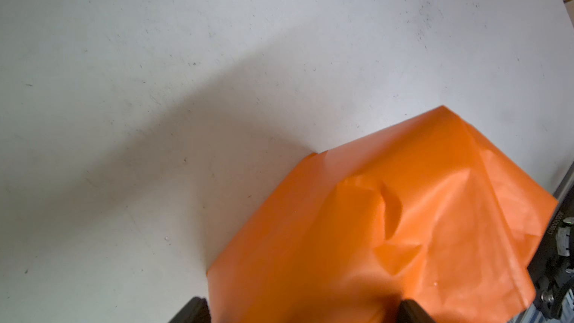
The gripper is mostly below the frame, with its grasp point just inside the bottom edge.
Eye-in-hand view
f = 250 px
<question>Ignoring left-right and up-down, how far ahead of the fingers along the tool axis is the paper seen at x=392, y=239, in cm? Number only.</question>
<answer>0.8</answer>
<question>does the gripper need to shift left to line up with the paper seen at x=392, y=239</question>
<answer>nope</answer>
